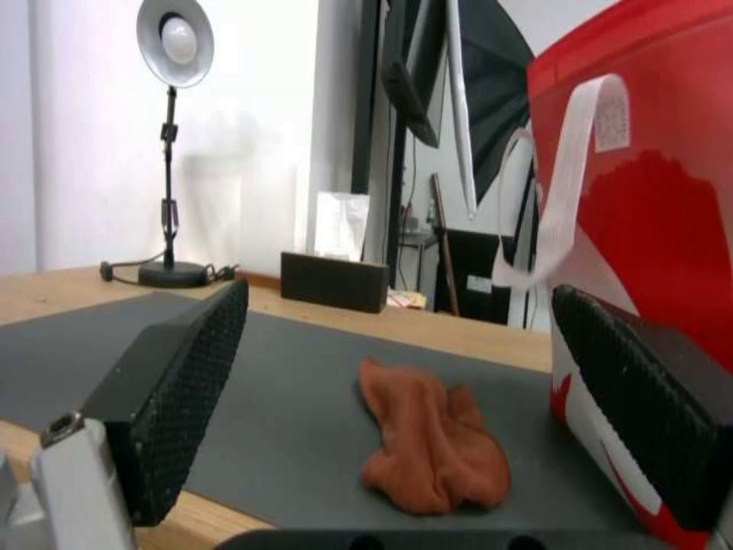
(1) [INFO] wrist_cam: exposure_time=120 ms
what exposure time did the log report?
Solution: 120 ms
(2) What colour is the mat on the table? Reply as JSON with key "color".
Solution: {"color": "dark grey"}
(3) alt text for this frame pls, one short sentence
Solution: Wrist-camera view of a crumpled cloth on a dark mat between two black gripper fingers, with a desk lamp and a red and white bag nearby.
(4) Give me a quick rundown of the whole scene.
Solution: A gripper with two black textured fingers is over a wooden table covered partly by a dark grey mat, with a crumpled reddish-brown cloth on it. A large red and white bag with a white strap stands on the right, and a desk lamp and a dark box sit towards the back. Behind the table are a white wall and some dark equipment, including what looks like a black umbrella-like shade.
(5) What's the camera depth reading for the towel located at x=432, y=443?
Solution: About 30.4 cm
